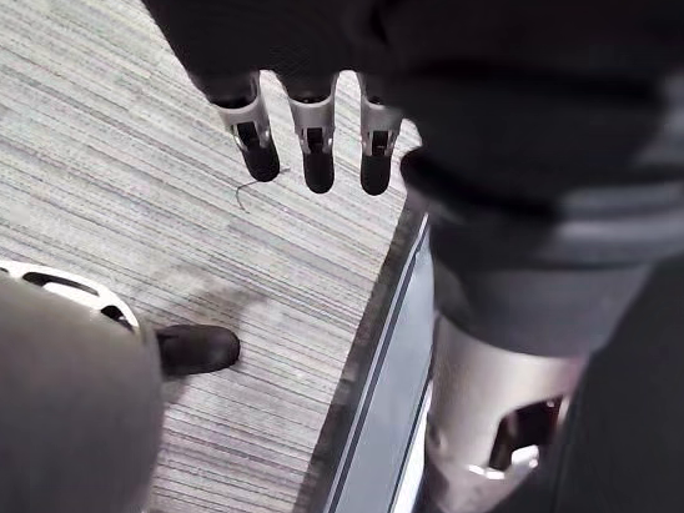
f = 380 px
For this photo, is the spot at (110, 190) or the spot at (640, 263) closer to the camera?
The spot at (640, 263).

Is the spot at (5, 258) further away from the camera than the spot at (582, 327)? (Y/N)
Y.

Is the spot at (397, 293) in front of the spot at (92, 479), as seen from the camera? (Y/N)
N.

Estimate the distance between the camera and the spot at (73, 258). Answer in cm.
~51.0 centimetres.

Work out how far the spot at (397, 293) is from the spot at (640, 263). Answer in cm.
~44.4 centimetres.

